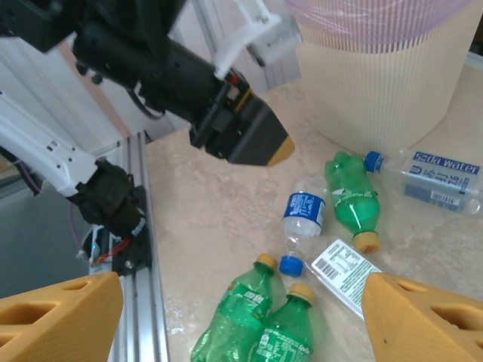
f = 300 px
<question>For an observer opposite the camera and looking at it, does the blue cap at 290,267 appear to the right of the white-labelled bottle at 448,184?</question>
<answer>yes</answer>
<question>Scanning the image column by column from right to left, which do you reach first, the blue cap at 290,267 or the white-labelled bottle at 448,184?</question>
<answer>the white-labelled bottle</answer>
